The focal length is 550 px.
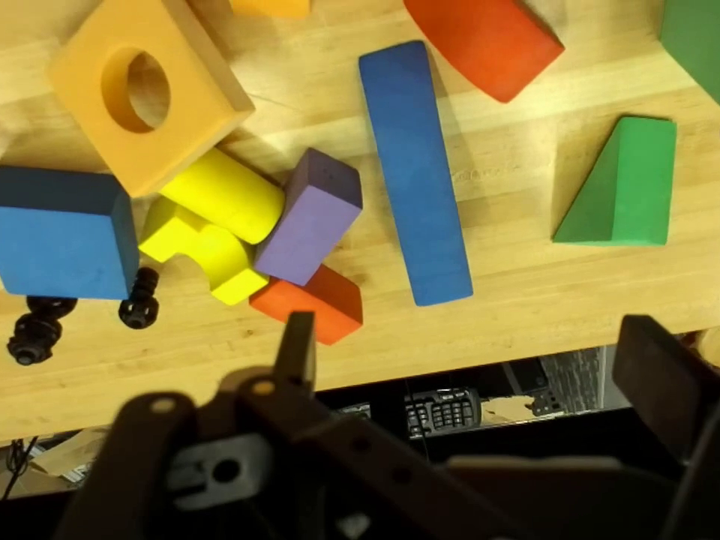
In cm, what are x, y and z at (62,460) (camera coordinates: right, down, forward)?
(-112.3, 72.2, 209.1)

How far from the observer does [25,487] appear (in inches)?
79.28

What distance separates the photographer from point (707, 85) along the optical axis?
0.835 ft

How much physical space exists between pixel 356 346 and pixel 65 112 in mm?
284

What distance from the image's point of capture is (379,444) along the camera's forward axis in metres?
0.089

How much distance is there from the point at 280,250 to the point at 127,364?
0.232 m

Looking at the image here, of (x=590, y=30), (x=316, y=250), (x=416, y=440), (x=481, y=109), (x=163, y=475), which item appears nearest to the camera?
(x=163, y=475)

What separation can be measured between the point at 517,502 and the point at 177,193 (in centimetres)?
26.3

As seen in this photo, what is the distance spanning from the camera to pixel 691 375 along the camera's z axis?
124 mm

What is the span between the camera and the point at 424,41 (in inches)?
11.16

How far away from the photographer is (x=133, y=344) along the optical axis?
461 mm

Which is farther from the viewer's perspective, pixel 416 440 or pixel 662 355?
pixel 416 440

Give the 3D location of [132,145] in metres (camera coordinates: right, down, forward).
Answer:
(-0.109, -0.060, 0.264)

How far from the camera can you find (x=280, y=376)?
11.8 cm

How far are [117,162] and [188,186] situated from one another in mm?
41

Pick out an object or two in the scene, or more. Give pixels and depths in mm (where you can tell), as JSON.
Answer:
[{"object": "yellow arch", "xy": [215, 255], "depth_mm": 353}, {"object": "red-orange block", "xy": [323, 308]}, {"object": "long blue block", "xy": [418, 181], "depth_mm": 307}, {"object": "green wedge", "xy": [635, 188], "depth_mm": 322}, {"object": "square blue block", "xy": [61, 250], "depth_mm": 329}, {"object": "purple block", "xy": [313, 217], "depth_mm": 320}]

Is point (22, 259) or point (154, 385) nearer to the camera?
point (22, 259)

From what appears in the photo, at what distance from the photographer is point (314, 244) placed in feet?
1.102
